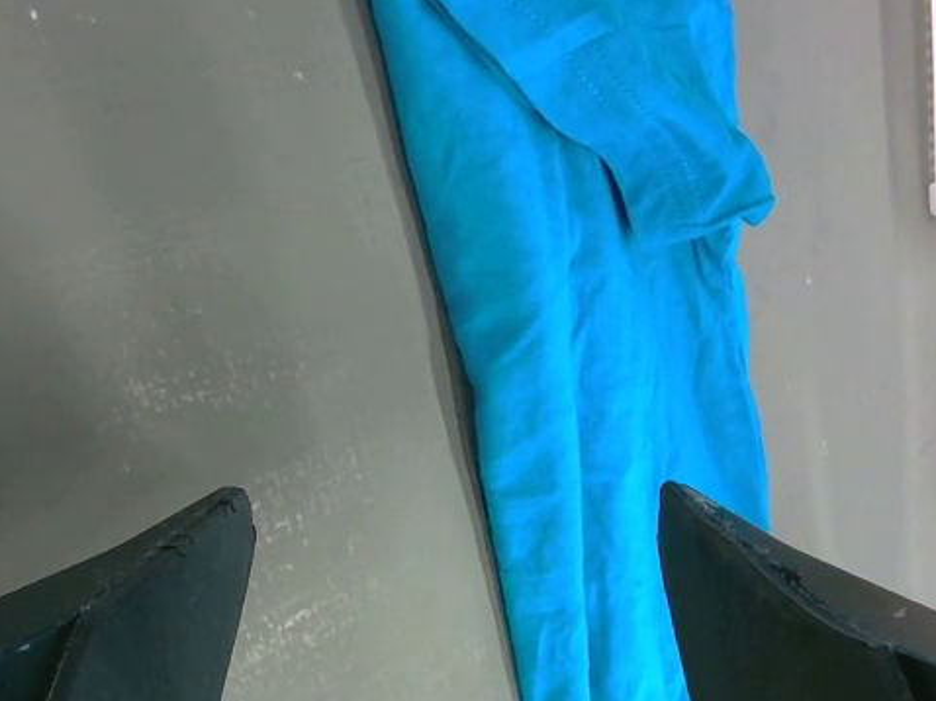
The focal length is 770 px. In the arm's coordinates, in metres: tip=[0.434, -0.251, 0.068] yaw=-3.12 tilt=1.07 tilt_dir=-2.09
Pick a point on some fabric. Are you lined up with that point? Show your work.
Fabric: at (586, 171)
Going straight down, the gripper lands at: (319, 484)
Gap right in the picture: about 0.074 m
Gap up in the picture: about 0.083 m
Picture right, in the arm's axes = (cos(yaw), sin(yaw)) = (cos(-3.12), sin(-3.12)) = (-1.000, -0.022)
Picture up, in the arm's axes = (-sin(yaw), cos(yaw)) = (0.022, -1.000)
Move = gap right * picture right + gap up * picture up = 0.074 * (-1.000, -0.022) + 0.083 * (0.022, -1.000) = (-0.072, -0.085) m
New position = tip + move = (0.434, -0.251) + (-0.072, -0.085) = (0.362, -0.336) m
Length of the move = sqrt((-0.072)^2 + (-0.085)^2) = 0.111 m
Lined up (within 0.02 m)? 0.111 >= 0.02, so no
